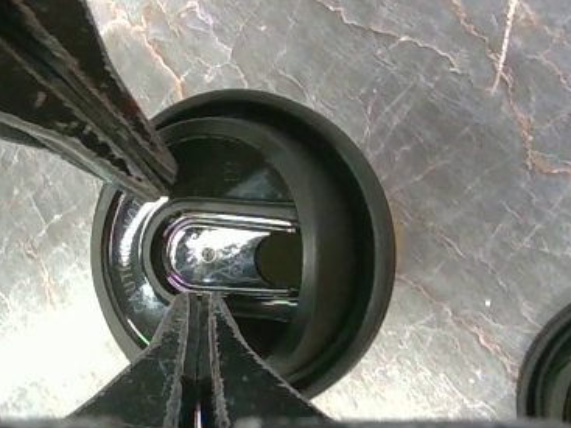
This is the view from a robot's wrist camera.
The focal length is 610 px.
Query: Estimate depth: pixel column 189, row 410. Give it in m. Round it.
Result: 0.08 m
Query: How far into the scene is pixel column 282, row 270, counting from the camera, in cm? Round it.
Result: 15 cm
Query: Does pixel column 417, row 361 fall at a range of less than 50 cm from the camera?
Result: yep
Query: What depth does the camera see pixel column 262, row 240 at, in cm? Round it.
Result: 15 cm
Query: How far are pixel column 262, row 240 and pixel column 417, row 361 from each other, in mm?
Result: 114 mm
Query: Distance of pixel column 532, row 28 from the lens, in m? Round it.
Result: 0.23 m
